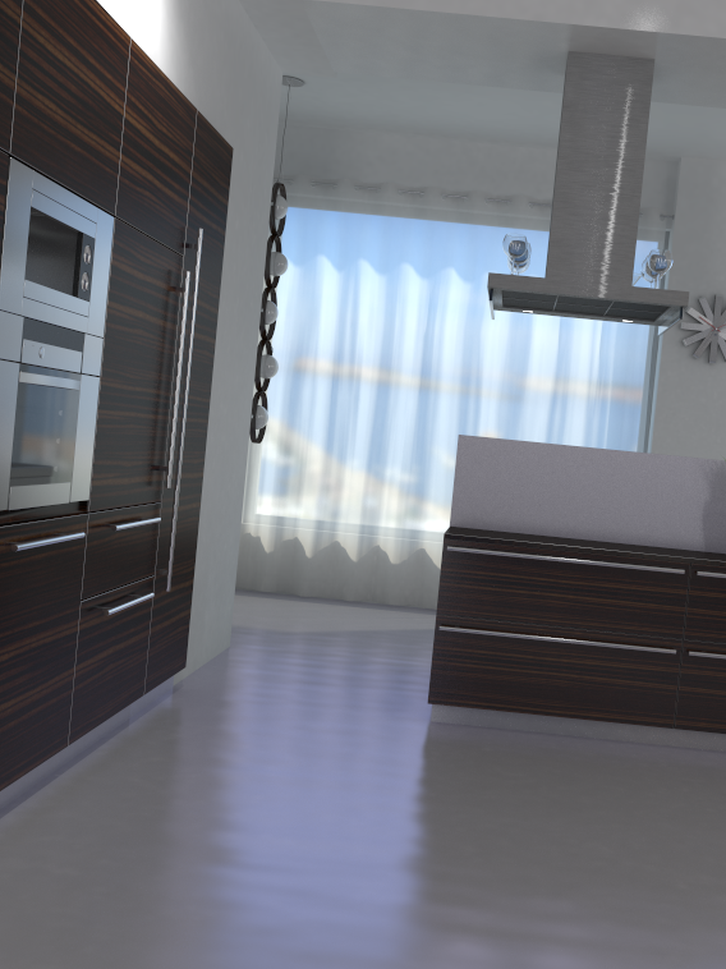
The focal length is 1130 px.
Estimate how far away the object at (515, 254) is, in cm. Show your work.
Edge pixels: (507, 233), (521, 272)
Real span ≈ 20.6 cm
Apparent span = √((521 - 507)² + (272 - 233)²) = 41 px
Distance = focal length · real span / apparent span = 1130 · 20.6 / 41 = 567.8 cm
